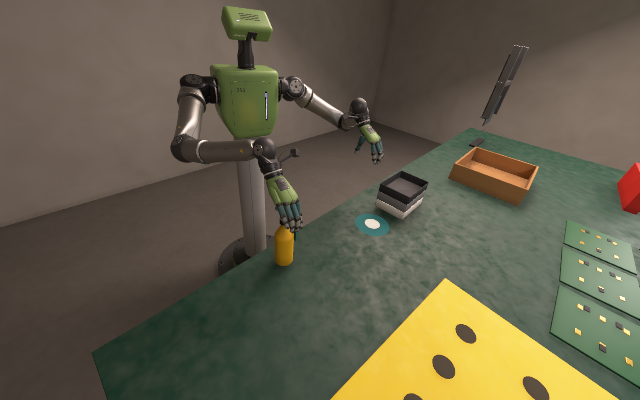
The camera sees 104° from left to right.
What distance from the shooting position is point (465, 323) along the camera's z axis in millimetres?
799

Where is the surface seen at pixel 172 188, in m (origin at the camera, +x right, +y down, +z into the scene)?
(-1.519, -0.118, 2.605)

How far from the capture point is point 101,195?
2362mm

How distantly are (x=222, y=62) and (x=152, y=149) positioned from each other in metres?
1.135

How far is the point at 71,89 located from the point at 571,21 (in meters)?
5.116

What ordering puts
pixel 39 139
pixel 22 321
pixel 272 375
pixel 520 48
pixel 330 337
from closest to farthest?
1. pixel 272 375
2. pixel 330 337
3. pixel 22 321
4. pixel 520 48
5. pixel 39 139

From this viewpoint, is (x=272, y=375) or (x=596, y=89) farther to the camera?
(x=596, y=89)

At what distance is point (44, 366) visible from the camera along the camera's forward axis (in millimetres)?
1257

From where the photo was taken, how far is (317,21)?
3.245 m

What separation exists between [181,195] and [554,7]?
188.41 inches

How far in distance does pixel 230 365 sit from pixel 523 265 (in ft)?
3.792

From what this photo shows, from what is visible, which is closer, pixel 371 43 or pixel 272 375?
pixel 272 375

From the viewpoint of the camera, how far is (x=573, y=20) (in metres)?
2.965

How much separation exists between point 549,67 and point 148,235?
4.901 m

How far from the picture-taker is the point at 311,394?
61.5 centimetres

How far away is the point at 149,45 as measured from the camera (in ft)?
6.994

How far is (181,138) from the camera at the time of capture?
0.847m

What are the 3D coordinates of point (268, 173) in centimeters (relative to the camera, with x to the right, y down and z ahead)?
(-15.0, -7.7, 73.7)

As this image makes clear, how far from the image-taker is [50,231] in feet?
6.491

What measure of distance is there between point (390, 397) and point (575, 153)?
14.342 ft

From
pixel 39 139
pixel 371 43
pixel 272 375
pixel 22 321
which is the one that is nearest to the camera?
pixel 272 375

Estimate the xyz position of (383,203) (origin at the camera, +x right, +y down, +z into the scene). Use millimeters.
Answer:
(317, 17, 1262)

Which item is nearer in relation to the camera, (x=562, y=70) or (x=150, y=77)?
(x=150, y=77)
